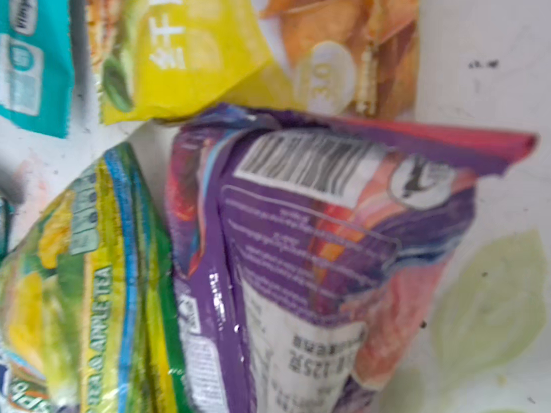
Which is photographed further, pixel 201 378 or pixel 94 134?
pixel 94 134

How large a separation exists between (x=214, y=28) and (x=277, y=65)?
0.075ft

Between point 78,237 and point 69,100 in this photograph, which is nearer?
point 78,237

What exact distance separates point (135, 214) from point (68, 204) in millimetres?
34

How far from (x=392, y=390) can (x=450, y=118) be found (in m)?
0.094

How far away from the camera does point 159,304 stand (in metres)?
0.125

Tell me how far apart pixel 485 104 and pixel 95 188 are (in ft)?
0.475

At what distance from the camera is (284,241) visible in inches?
2.65

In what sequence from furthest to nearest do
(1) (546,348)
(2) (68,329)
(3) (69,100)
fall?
(3) (69,100) → (2) (68,329) → (1) (546,348)

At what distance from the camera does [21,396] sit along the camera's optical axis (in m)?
0.151

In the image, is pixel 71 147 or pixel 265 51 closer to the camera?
pixel 265 51

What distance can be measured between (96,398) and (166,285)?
0.048m

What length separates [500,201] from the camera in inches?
4.23

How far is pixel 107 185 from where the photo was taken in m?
0.140

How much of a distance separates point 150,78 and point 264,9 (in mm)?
44

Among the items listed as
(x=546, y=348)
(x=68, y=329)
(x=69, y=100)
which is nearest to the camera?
(x=546, y=348)

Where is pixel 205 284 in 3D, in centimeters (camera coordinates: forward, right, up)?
(10.0, -2.1, -2.2)

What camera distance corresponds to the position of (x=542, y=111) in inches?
4.09

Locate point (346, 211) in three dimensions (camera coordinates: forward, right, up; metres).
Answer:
(0.064, 0.014, -0.001)

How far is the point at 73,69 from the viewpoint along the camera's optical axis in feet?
0.596

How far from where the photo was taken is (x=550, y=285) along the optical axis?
0.333ft

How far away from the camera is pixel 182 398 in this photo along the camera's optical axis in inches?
4.76

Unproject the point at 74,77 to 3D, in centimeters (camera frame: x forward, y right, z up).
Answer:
(18.2, -10.0, 5.8)
